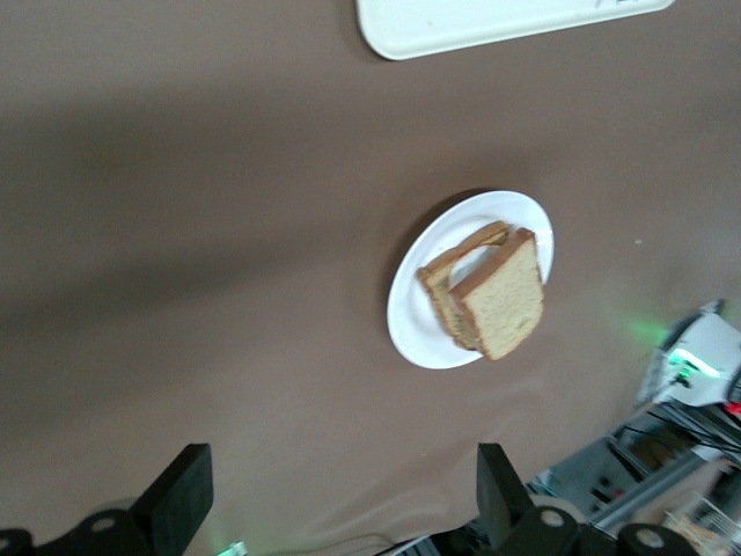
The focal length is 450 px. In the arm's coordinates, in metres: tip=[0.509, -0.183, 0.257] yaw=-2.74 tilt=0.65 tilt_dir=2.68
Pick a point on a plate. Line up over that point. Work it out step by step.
Plate: pixel (420, 338)
Where the gripper would land: (214, 207)
Gap right in the image: about 0.191 m
Gap up in the image: about -0.196 m
Image right, in the arm's axes = (cos(yaw), sin(yaw)) = (cos(-2.74), sin(-2.74)) = (-0.920, -0.391)
Image up, in the arm's axes = (-sin(yaw), cos(yaw)) = (0.391, -0.920)
Move = gap right * image right + gap up * image up = 0.191 * (-0.920, -0.391) + (-0.196) * (0.391, -0.920) = (-0.252, 0.106) m
New position = tip + move = (0.509, -0.183) + (-0.252, 0.106) = (0.257, -0.077) m
Length of the move = sqrt((-0.252)^2 + 0.106^2) = 0.273 m
Lined up to begin with (within 0.02 m)? 0.273 >= 0.02, so no
